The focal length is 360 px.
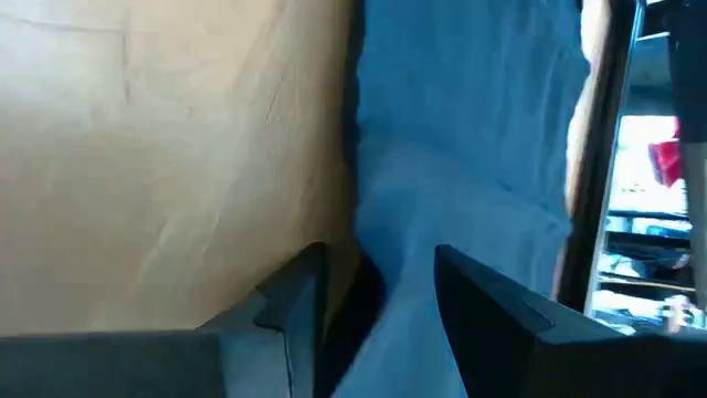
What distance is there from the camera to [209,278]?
0.08 m

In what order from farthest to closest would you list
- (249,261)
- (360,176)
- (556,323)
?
(360,176) > (249,261) > (556,323)

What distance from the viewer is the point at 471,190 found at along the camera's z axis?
6.23 inches

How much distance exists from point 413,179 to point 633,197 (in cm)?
339.8

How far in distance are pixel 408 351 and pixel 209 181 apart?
96 mm

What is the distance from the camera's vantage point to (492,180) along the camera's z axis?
0.569 feet

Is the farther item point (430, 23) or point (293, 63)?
point (430, 23)

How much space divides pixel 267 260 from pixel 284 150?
2.7cm

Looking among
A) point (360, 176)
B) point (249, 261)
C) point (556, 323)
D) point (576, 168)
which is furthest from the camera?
point (576, 168)

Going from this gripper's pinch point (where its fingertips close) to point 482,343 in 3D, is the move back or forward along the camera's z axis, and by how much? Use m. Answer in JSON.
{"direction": "back", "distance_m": 0.034}

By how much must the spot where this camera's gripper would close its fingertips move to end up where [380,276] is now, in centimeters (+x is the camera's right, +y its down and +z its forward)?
(-0.2, 0.7, 0.7)

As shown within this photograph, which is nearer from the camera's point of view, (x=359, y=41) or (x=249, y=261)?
(x=249, y=261)

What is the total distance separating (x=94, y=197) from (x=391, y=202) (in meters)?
0.08

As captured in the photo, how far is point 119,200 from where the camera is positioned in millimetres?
66

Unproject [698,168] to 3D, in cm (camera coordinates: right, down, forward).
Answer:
(62.0, -5.5, 63.6)

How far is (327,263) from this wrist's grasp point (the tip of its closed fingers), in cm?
2.0

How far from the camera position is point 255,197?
0.278 feet

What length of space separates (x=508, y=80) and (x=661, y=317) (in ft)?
10.12

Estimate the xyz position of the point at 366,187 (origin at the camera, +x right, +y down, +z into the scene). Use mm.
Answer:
(4, -4, 107)

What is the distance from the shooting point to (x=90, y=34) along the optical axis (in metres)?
0.06

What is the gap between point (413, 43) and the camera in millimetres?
122

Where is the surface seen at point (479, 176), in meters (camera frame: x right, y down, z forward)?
(0.058, -0.010, 0.164)

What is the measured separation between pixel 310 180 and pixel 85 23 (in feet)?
0.18

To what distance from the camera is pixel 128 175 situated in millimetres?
67

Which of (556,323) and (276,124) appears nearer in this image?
(556,323)

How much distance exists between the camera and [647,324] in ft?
8.06

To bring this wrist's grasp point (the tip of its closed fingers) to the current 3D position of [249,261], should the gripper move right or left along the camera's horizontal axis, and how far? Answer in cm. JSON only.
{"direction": "left", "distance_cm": 3.6}
